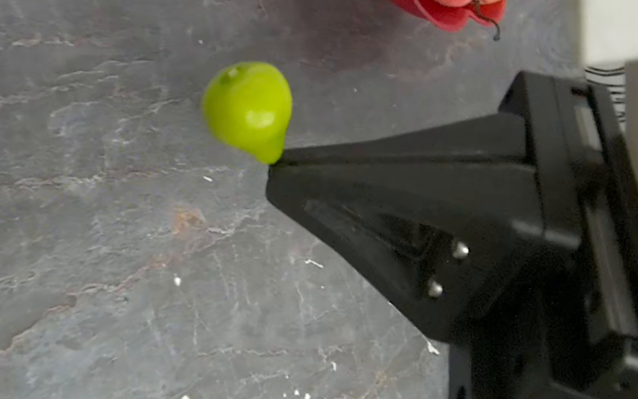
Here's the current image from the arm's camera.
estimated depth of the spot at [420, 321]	20 centimeters
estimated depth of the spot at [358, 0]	39 centimeters
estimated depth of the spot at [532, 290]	17 centimeters
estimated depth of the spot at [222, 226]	27 centimeters
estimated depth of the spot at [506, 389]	17 centimeters
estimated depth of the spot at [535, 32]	64 centimeters
